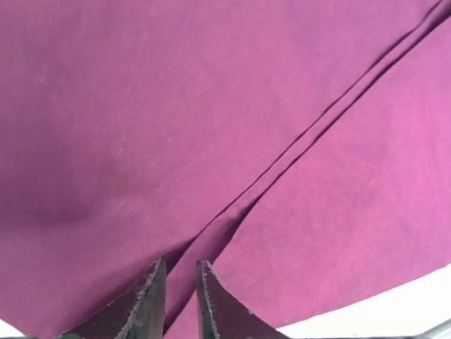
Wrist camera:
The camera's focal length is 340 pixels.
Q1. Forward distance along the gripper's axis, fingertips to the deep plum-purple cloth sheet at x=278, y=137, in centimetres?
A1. 9.5 cm forward.

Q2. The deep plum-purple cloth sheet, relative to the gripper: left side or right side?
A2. Pretty sure it's right.

